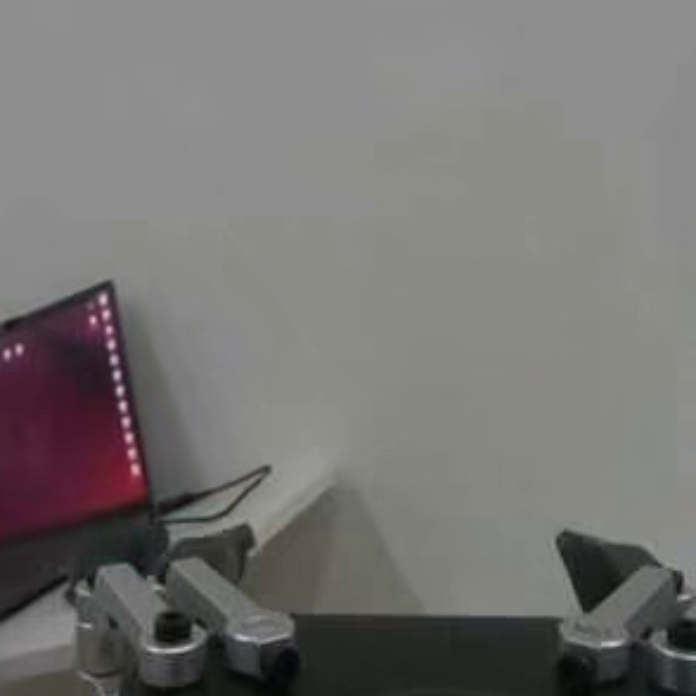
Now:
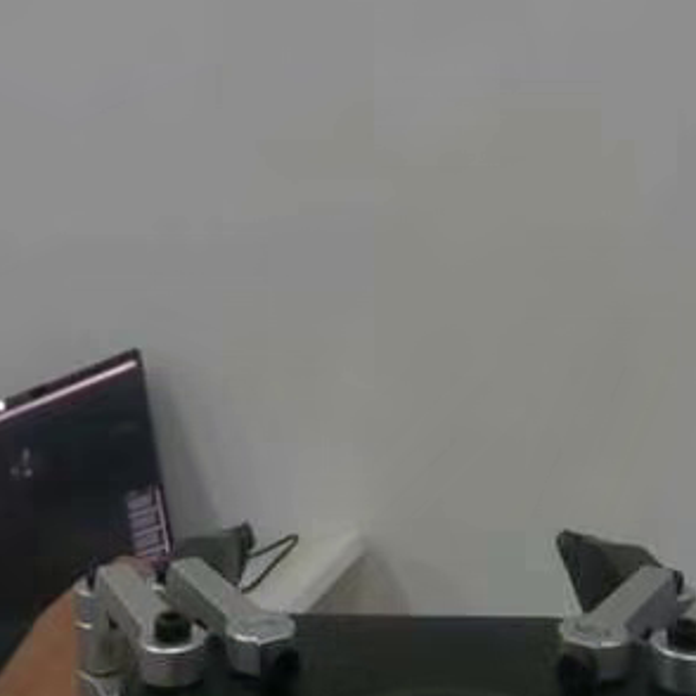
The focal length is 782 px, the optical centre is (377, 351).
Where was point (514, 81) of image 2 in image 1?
[491, 9]
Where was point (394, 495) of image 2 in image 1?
[366, 427]
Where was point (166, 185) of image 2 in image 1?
[139, 115]
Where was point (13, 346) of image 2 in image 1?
out of view
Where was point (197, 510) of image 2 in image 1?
[172, 442]
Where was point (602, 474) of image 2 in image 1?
[571, 406]
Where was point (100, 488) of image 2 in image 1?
[75, 420]
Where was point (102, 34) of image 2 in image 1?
out of view
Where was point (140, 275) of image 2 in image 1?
[114, 207]
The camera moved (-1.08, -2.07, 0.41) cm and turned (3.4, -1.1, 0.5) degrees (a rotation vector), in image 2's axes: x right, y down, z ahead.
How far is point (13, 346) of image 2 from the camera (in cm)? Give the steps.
In image 1: out of view, so can't triangulate
Depth by eye ≈ 91.7 cm
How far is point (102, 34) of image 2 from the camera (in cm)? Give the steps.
In image 1: out of view, so can't triangulate
Depth by eye ≈ 81.5 cm
